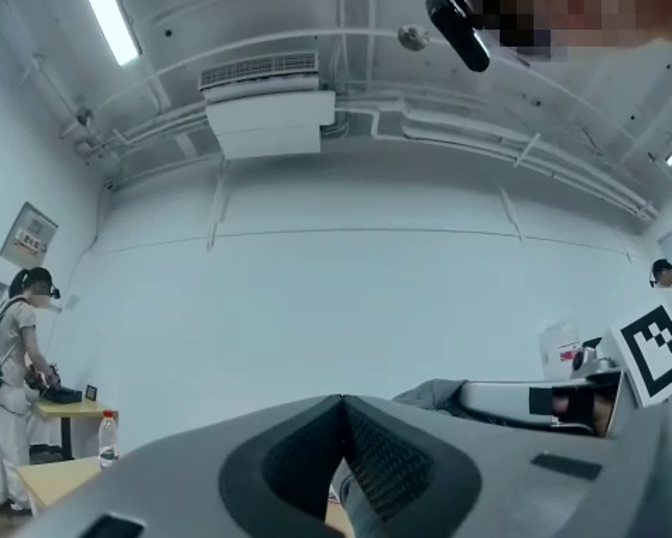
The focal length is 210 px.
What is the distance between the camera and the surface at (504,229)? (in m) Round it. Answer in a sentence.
The z-distance from the camera to the surface at (504,229) is 1.6 m.

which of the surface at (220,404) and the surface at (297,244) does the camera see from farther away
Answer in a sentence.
In this photo, of the surface at (220,404) and the surface at (297,244), the more distant one is the surface at (297,244).

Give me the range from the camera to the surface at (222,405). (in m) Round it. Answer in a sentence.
The image puts the surface at (222,405) at a depth of 1.1 m.

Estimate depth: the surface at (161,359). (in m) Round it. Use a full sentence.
The distance between the camera and the surface at (161,359) comes out to 1.2 m.

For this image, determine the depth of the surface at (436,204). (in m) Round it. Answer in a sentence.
From where the picture was taken, the surface at (436,204) is about 1.7 m away.

